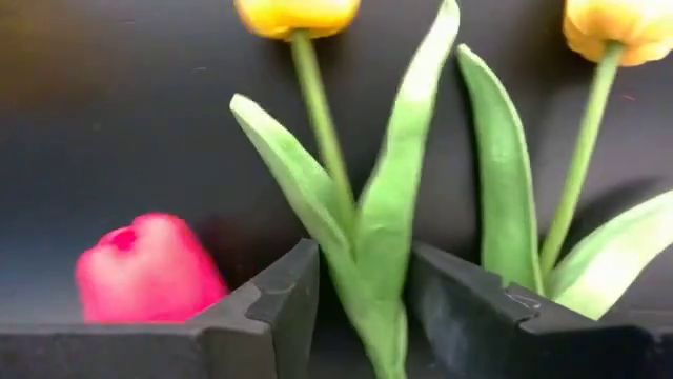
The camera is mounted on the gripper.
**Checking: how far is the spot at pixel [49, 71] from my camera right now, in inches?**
Somewhere near 4.5 inches.

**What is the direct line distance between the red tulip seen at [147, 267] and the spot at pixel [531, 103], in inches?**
approx 4.9 inches

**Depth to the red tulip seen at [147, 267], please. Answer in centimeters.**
Looks like 8.3 centimeters.

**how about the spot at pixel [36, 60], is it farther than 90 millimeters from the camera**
Yep

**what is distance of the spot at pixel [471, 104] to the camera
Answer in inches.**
4.4 inches or so.

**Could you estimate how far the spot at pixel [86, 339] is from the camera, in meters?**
0.034 meters or so.

